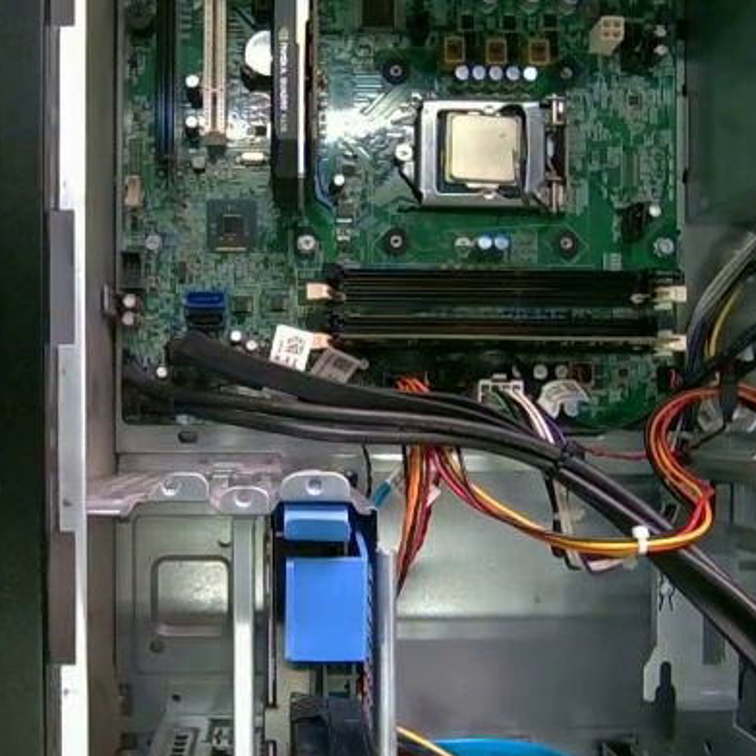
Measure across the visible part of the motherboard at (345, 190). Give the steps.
Real size ≈ 24.4 cm
Endpoints: (120, 190), (677, 190)
Size in pixels = 677 - 120 = 557 px
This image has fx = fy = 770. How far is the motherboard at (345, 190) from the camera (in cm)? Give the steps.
Distance = focal length · real size / size in pixels = 770 · 24.4 / 557 = 33.7 cm
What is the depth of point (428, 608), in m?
0.349
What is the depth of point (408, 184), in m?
0.332
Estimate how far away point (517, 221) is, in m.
0.333
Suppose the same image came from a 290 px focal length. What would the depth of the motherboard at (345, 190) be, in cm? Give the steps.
Distance = focal length · real size / size in pixels = 290 · 24.4 / 557 = 12.7 cm
